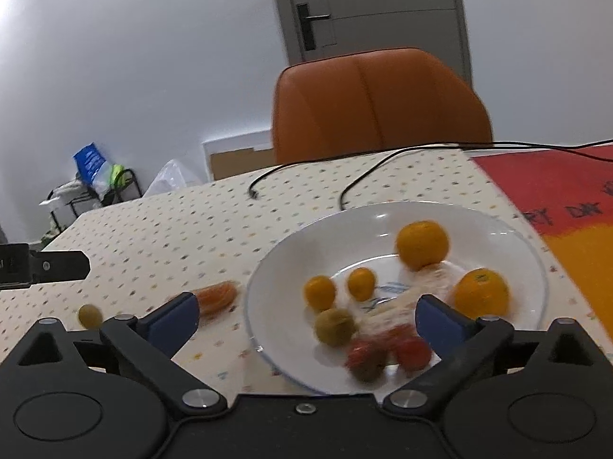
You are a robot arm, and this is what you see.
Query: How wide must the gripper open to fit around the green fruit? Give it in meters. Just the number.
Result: 0.027
